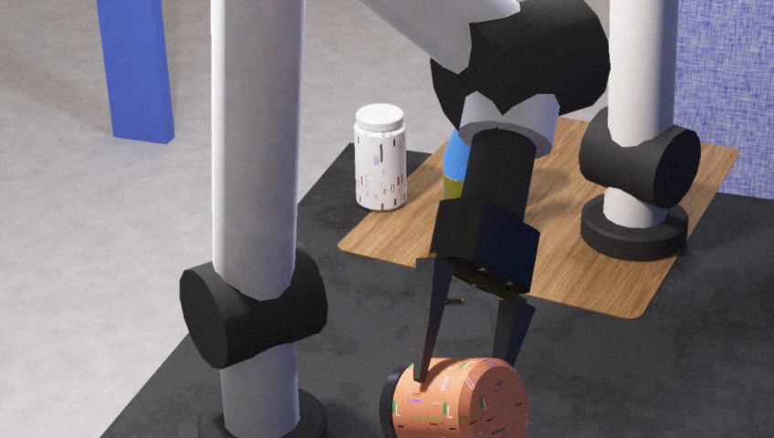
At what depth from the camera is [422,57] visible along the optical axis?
159.44 inches

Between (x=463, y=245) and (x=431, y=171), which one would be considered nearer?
(x=463, y=245)

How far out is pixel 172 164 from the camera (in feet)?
11.252

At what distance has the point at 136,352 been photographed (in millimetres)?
2683

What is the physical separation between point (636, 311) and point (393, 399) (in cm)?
67.1

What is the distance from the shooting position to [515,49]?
106.7cm

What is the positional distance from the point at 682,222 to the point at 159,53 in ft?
6.474

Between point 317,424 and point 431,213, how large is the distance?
1.755 feet

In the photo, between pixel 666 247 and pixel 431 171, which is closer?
pixel 666 247

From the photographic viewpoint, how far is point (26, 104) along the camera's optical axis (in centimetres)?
378.3

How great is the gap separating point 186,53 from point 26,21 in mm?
641

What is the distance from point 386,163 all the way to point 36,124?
6.829ft

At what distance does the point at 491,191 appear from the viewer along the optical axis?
1065 mm

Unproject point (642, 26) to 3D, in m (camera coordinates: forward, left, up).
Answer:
(1.597, -0.305, 0.231)

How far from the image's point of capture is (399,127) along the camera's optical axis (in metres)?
1.818

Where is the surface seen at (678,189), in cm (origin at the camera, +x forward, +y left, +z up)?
(172.0, -37.5, 3.8)

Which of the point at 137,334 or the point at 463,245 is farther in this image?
the point at 137,334

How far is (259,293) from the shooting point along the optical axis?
127.5cm

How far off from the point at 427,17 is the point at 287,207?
25.4cm

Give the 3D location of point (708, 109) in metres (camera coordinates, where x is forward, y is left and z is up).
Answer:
(2.990, -0.720, 0.246)

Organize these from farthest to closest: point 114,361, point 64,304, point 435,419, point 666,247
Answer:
1. point 64,304
2. point 114,361
3. point 666,247
4. point 435,419

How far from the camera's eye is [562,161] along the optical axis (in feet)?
6.540

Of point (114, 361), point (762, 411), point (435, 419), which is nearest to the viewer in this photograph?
point (435, 419)
